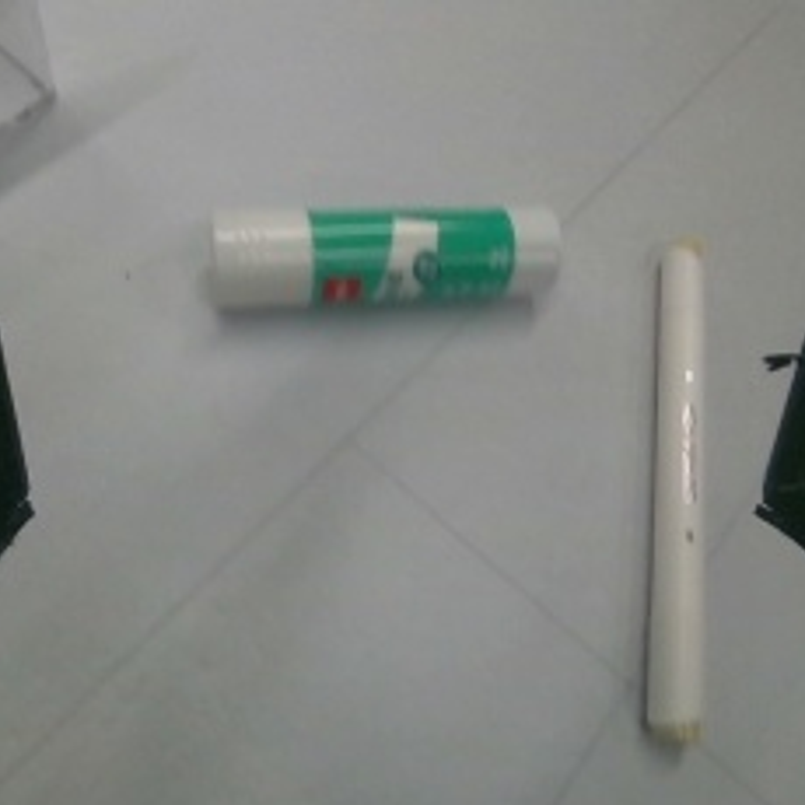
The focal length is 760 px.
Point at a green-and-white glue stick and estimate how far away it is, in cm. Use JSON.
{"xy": [299, 257], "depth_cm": 19.6}
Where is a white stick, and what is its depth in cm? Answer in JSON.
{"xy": [673, 621], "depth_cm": 18.2}
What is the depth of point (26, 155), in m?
0.225
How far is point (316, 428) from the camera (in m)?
0.201
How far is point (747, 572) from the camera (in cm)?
20.1
